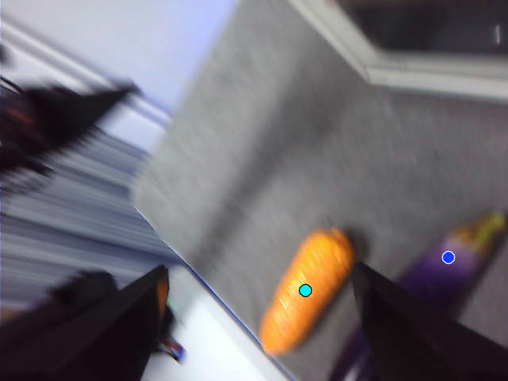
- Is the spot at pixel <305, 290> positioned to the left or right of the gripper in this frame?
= right
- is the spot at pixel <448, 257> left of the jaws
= No
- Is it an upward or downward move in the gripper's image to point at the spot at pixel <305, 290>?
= down
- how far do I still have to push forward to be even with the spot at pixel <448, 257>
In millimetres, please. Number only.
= 143
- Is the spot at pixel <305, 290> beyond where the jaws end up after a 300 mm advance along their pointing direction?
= No
